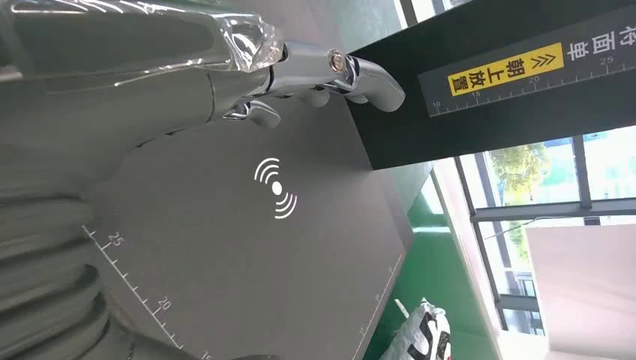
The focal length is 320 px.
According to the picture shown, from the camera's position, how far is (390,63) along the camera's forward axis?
11.01 inches

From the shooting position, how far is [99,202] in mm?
151
